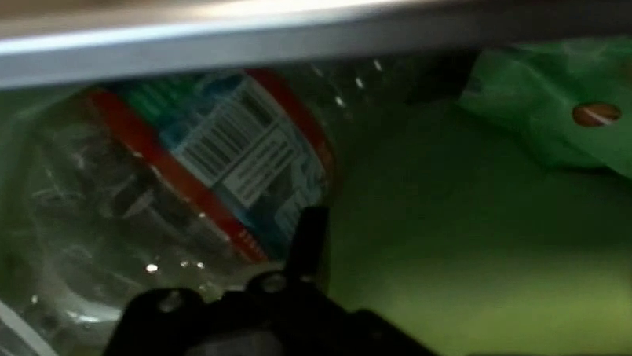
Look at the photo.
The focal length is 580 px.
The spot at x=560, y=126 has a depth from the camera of 186 millimetres.
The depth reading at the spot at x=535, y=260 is 166 millimetres.
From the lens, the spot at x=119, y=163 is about 154 millimetres away.
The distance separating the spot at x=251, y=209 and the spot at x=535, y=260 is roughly 84 millimetres.
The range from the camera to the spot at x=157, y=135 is 151 millimetres.
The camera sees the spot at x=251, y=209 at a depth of 161 millimetres.
